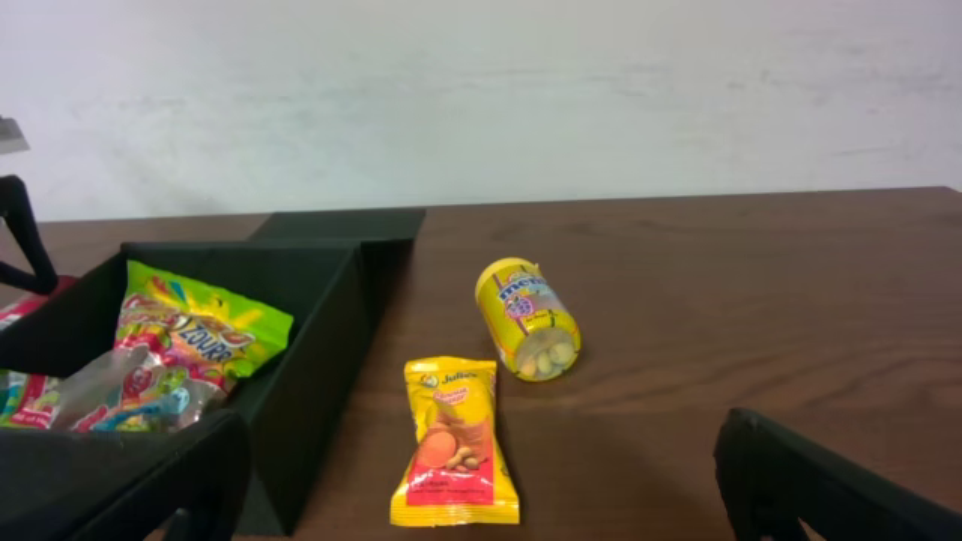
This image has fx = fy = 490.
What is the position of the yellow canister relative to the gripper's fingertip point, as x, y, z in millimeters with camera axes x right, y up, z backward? (36, -1, -216)
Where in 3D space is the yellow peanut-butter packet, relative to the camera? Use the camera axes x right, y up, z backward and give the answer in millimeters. (-10, -114, -248)
